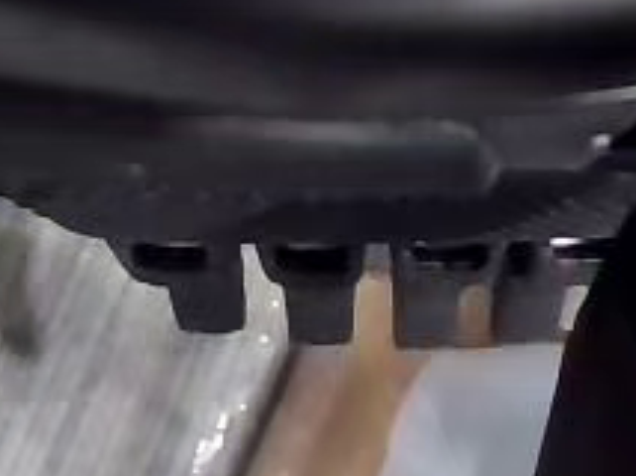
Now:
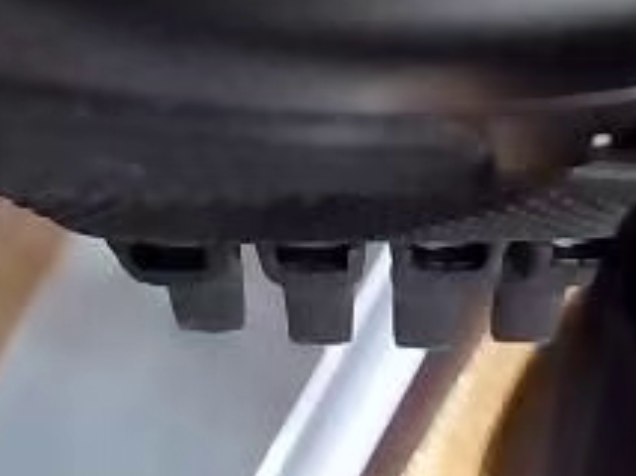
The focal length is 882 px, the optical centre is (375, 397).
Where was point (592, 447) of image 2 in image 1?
on the gripper
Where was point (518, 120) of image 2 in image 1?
on the gripper
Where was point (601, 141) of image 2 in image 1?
on the gripper
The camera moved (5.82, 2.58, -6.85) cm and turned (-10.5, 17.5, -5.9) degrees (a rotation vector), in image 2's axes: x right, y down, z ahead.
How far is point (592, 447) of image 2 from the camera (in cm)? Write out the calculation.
Match in image 1: it moves with the camera, so can't triangulate
Depth by eye ~ 5.6 cm
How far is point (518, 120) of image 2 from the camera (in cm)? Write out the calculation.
Match in image 1: it moves with the camera, so can't triangulate
Depth by eye ~ 5.6 cm
